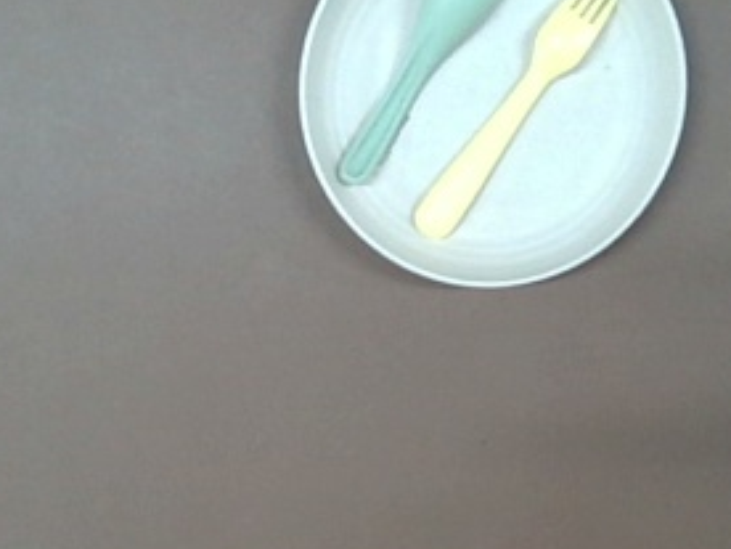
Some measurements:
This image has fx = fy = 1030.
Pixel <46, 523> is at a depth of 60.5 cm.
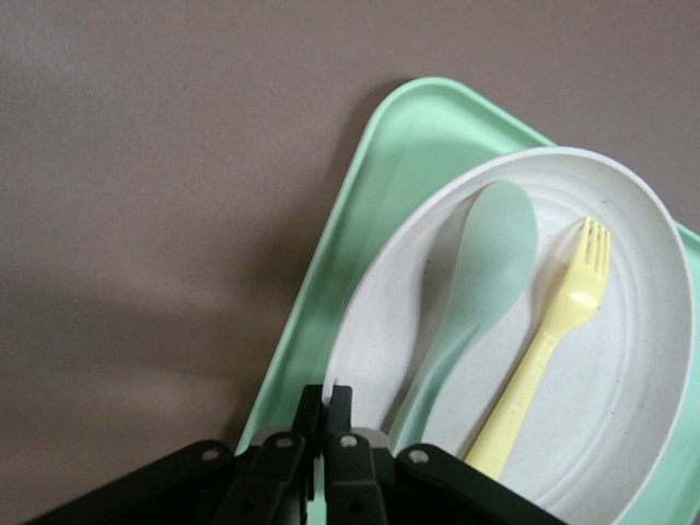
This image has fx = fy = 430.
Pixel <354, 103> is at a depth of 18.3 cm.
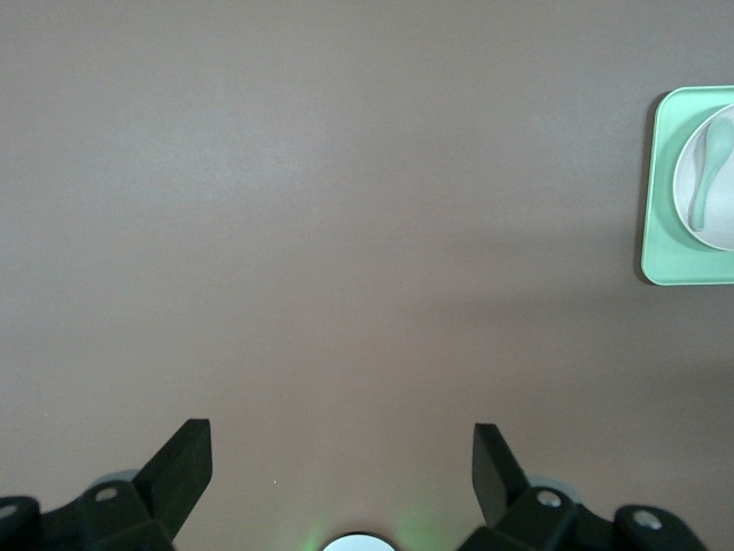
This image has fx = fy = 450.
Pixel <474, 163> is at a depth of 60.7 cm.
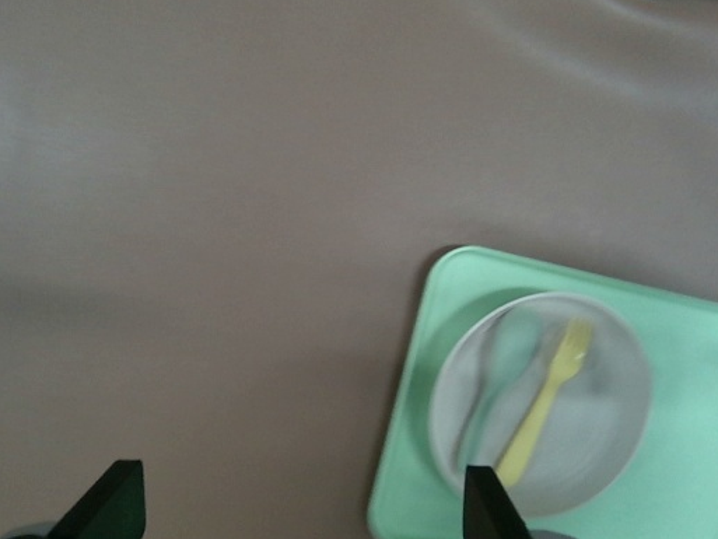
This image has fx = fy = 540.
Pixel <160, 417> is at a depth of 41.4 cm.
